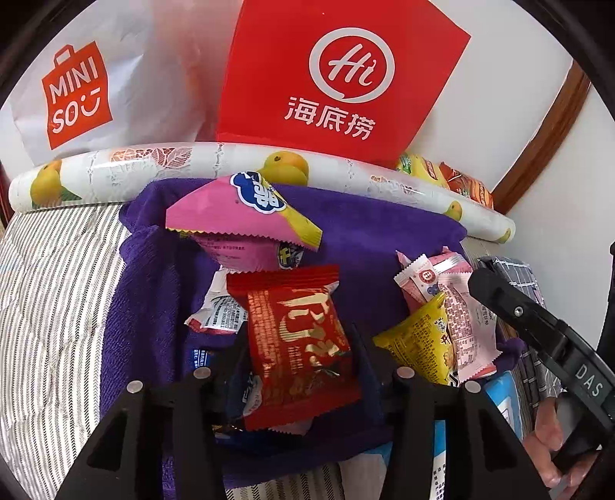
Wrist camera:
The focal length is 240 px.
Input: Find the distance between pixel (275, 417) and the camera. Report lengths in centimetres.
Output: About 8.3cm
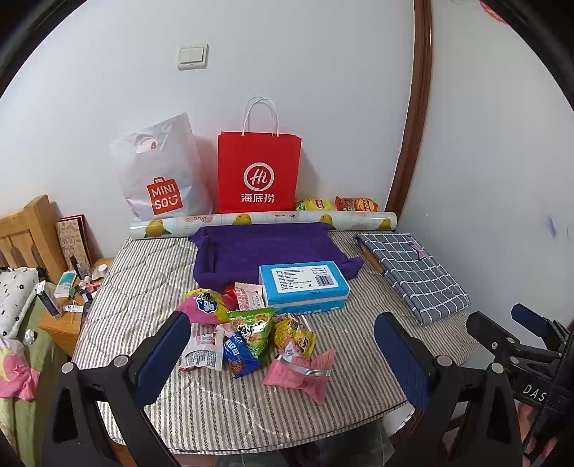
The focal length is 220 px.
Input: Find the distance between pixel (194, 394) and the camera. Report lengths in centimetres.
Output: About 23.0cm
